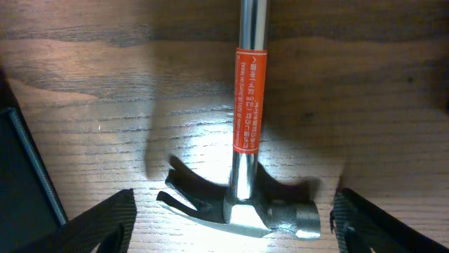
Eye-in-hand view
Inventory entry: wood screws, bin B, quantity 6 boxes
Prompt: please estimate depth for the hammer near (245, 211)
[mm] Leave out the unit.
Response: 91

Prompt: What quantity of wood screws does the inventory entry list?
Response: 6 boxes

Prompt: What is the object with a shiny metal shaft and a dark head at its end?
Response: It looks like a hammer.

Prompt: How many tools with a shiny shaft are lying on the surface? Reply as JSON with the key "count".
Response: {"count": 1}

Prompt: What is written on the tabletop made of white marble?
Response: The tabletop is brown wood, not white marble.

